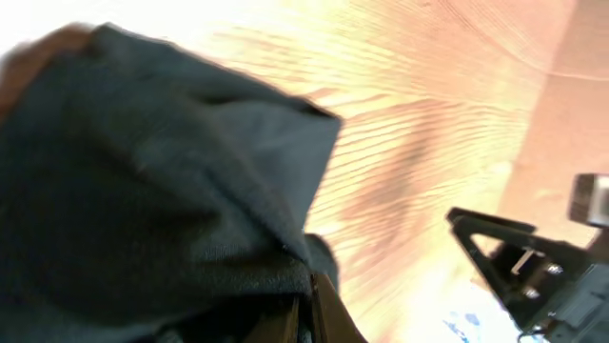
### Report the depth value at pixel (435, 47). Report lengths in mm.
316

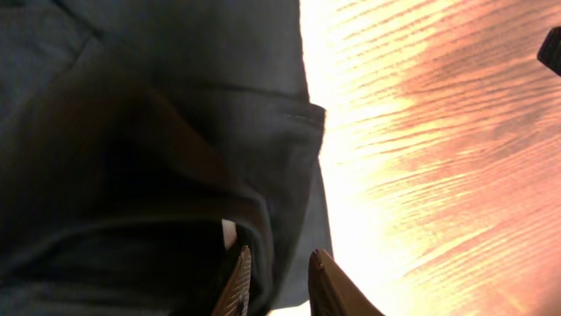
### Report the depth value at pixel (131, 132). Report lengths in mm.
185

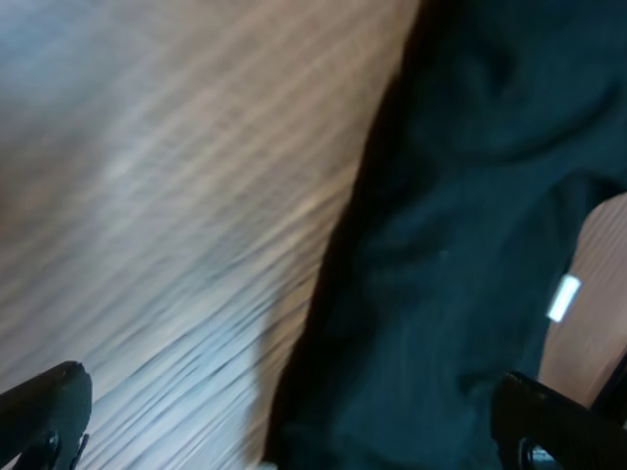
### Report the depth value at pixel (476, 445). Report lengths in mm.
238

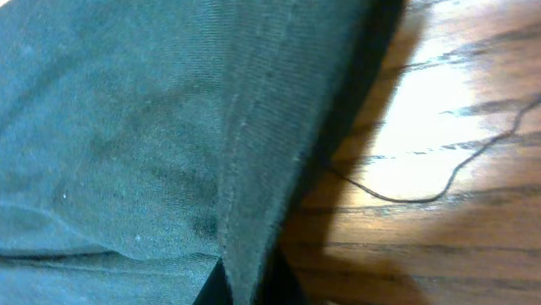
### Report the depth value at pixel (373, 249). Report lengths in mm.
81

